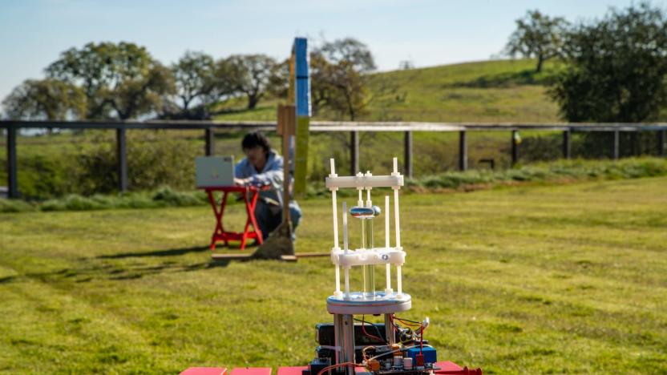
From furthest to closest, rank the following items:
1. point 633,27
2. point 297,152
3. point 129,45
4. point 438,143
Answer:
1. point 129,45
2. point 633,27
3. point 438,143
4. point 297,152

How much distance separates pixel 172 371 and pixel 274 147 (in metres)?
20.6

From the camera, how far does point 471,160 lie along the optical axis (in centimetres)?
3195

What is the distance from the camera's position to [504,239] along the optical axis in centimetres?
1149

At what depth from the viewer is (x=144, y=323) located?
6.67m

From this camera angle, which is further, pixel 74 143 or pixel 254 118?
pixel 254 118

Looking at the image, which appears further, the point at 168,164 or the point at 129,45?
the point at 129,45

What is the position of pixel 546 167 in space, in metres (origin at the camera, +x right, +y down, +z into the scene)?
(5.25, -0.50, 22.66)

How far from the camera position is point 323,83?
31.8 m

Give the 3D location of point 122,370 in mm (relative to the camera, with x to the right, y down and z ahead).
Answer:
(-1245, 1079, 5410)

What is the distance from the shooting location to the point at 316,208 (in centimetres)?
1593

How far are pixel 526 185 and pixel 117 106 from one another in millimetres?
43492

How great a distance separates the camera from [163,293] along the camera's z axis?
7891 mm

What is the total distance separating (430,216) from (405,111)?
47.3 m

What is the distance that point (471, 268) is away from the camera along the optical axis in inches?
356

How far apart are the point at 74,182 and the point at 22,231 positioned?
14.8 ft

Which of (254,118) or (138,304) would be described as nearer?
(138,304)

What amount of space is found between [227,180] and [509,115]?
52.4 m

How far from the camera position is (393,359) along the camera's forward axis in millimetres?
3361

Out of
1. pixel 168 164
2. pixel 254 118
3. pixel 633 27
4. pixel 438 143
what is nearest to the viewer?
pixel 168 164

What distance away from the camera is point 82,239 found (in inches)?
476

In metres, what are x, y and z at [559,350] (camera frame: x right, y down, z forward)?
(1.40, 1.01, 5.70)

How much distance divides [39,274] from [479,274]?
14.1 ft
